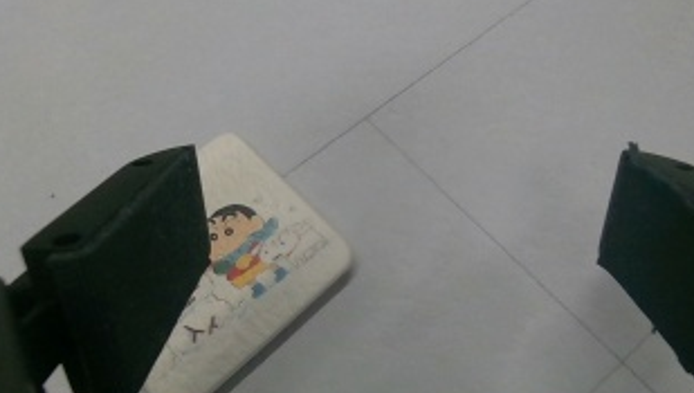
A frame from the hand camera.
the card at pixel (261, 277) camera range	0.121m
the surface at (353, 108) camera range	0.149m
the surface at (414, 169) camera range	0.136m
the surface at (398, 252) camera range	0.125m
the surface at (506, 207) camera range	0.126m
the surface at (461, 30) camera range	0.158m
